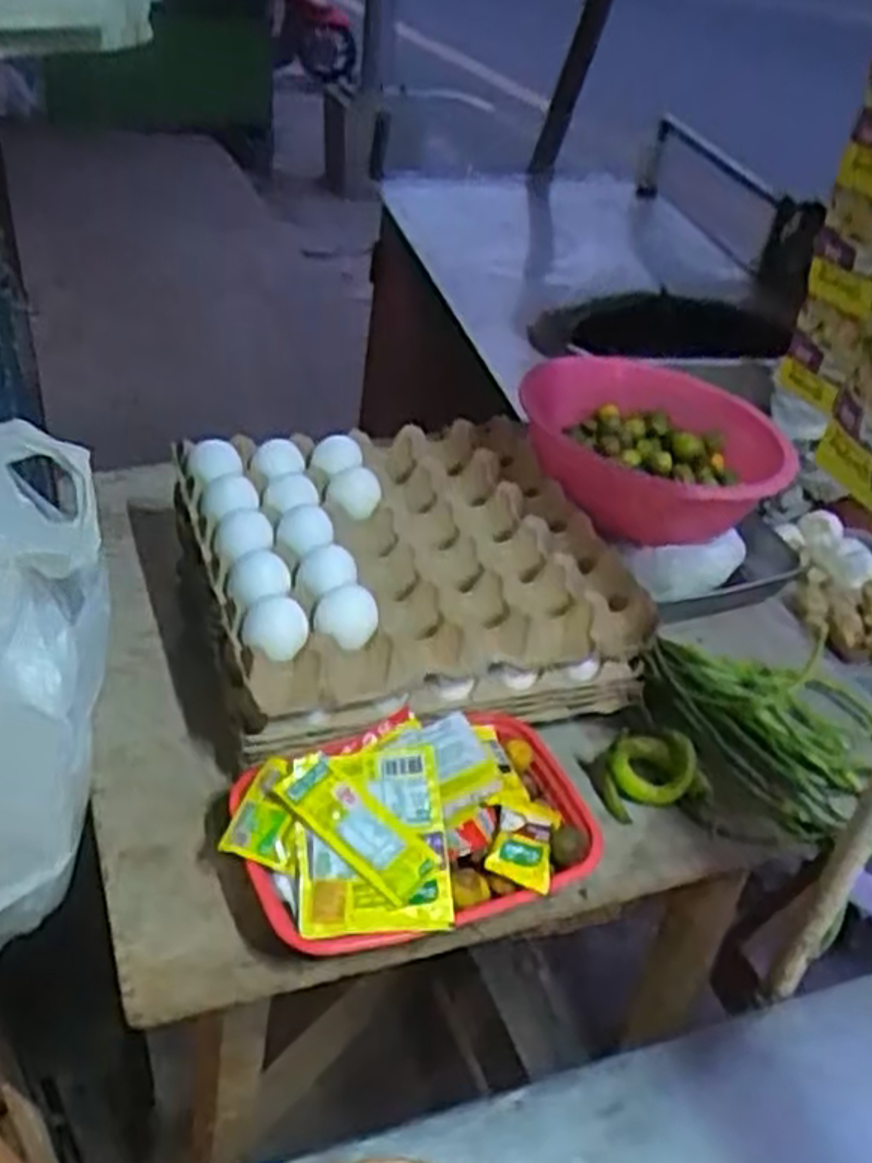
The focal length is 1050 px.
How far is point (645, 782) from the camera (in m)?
0.731
